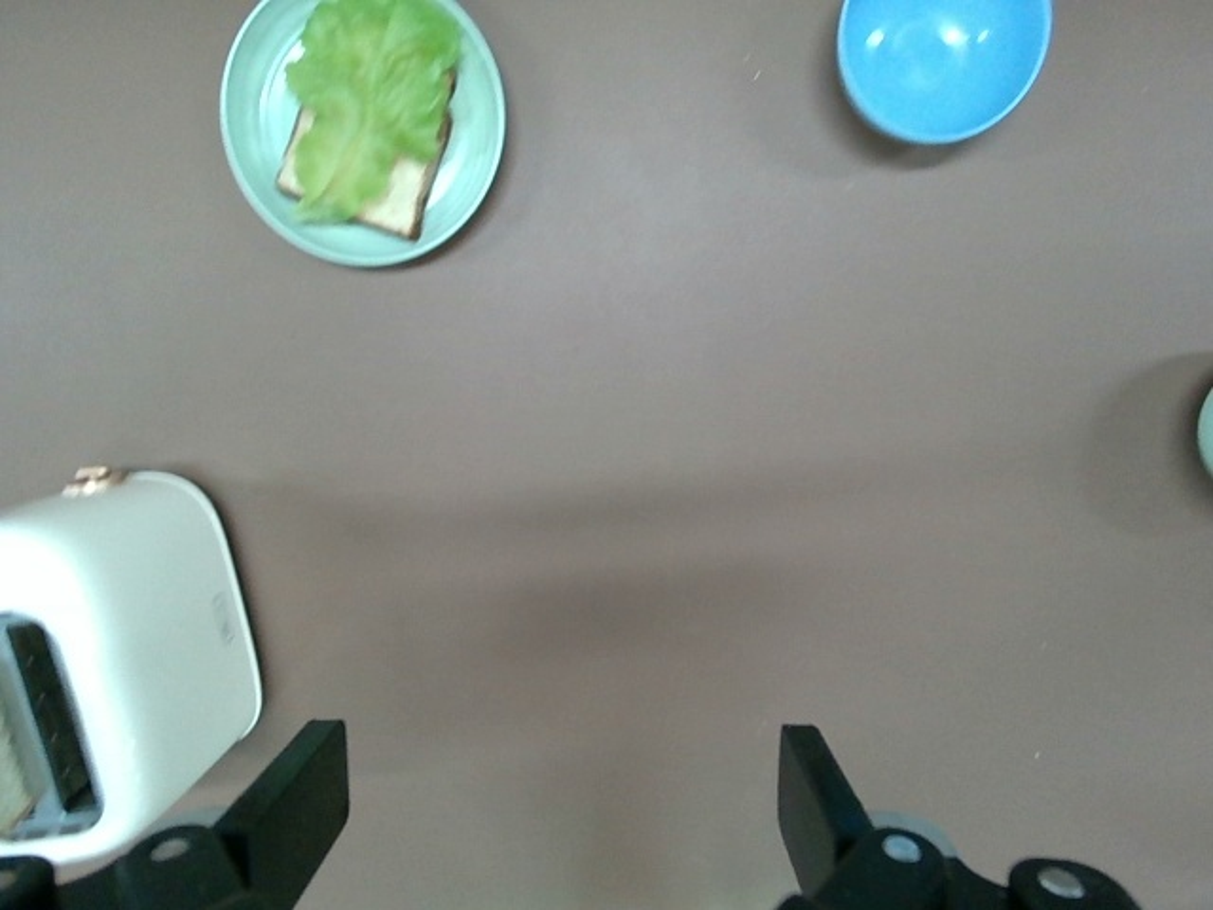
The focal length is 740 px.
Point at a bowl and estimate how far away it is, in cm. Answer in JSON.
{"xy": [933, 71], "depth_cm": 51.2}
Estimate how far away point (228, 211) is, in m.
0.544
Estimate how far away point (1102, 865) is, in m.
0.622
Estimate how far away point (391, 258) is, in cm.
52.5
